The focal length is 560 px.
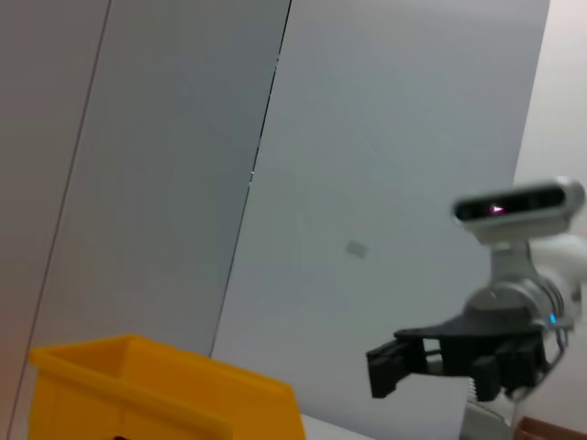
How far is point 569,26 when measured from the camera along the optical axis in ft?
8.322

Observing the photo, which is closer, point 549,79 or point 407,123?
point 407,123

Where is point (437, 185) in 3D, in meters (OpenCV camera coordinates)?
(0.224, -0.056, 0.839)

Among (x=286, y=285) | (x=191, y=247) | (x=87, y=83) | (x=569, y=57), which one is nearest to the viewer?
(x=87, y=83)

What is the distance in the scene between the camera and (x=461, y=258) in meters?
0.824

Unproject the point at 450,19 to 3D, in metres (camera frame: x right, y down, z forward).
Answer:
(0.246, -0.307, 0.849)

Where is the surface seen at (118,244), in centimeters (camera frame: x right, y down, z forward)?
(-19.2, 2.4, 63.9)

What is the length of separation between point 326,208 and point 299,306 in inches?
6.38

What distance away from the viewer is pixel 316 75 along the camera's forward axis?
0.901 meters

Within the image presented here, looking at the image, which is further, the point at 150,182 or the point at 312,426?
the point at 312,426

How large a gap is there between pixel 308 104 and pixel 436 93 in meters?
0.198

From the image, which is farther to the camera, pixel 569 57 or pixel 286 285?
pixel 569 57

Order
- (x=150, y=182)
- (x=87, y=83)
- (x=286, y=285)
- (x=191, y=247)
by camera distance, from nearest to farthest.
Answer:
(x=87, y=83), (x=150, y=182), (x=191, y=247), (x=286, y=285)

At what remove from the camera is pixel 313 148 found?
2.937 ft

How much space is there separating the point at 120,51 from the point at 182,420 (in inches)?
14.85

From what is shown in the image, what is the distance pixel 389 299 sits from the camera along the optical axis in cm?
84.8

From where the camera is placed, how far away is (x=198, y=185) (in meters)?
0.774

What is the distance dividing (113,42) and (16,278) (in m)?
0.250

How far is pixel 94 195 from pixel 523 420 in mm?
2593

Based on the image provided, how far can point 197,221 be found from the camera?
791 millimetres

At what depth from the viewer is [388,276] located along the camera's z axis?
0.851 m

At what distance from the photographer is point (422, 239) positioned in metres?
0.840

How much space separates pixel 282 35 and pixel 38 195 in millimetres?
543
